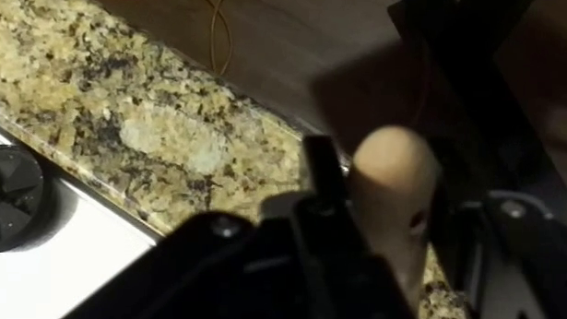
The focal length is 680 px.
Q: How far away from the viewer does the surface at (500,67) sit, in m? Just the number.
A: 1.29
Q: Guess how far the surface at (165,72) is from the lens. In m, please. Just the number.
A: 0.39
Q: So how far away from us is the surface at (58,301) in this picture, in m? Just the number.
A: 0.53
